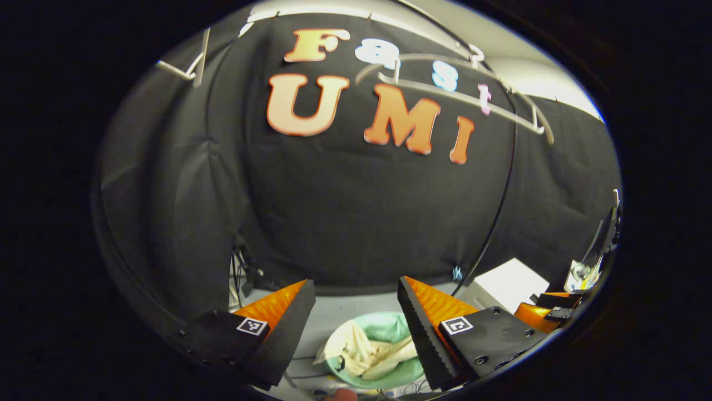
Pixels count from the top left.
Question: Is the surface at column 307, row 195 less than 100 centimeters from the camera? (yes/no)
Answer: yes

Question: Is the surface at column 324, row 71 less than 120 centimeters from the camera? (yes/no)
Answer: yes

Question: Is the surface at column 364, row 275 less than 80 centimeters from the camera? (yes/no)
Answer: no

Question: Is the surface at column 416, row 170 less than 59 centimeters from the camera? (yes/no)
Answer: no

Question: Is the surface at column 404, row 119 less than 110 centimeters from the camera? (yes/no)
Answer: yes

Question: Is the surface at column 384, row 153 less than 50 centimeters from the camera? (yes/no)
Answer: no

